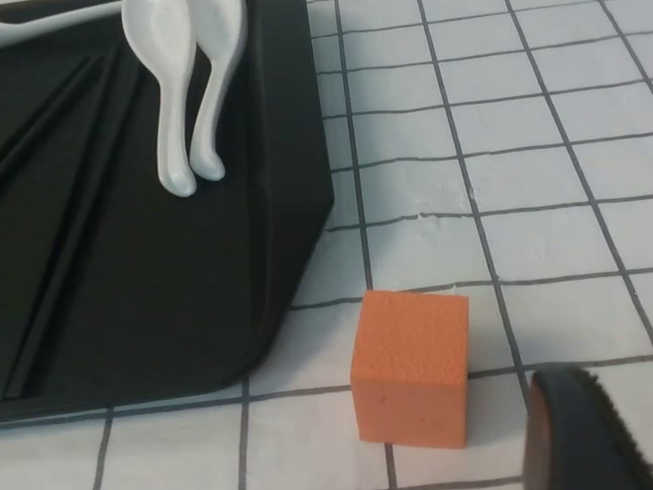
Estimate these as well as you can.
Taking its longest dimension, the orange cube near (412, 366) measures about 5 centimeters.
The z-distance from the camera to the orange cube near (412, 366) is 22 centimeters.
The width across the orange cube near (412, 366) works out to 3 centimeters.
